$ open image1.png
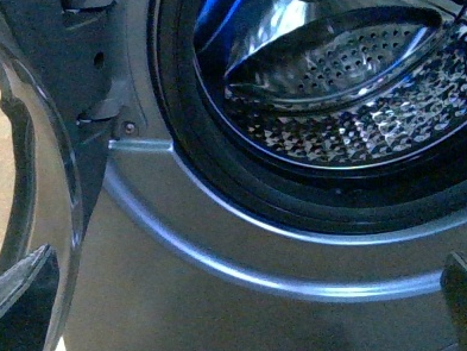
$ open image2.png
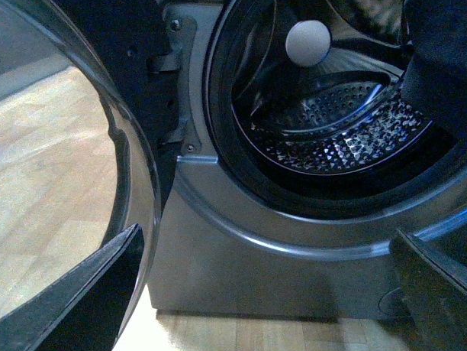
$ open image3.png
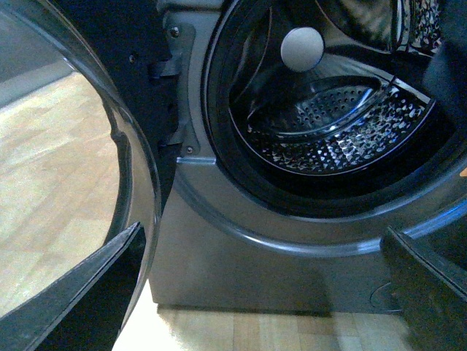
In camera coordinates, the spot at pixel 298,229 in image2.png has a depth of 19.5 inches.
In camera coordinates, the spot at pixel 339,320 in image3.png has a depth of 24.8 inches.
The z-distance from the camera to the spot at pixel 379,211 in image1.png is 19.8 inches.
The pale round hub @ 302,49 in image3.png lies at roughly 25.9 inches from the camera.
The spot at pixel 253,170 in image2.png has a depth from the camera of 17.9 inches.
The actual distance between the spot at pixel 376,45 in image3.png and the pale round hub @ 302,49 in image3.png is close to 6.5 inches.
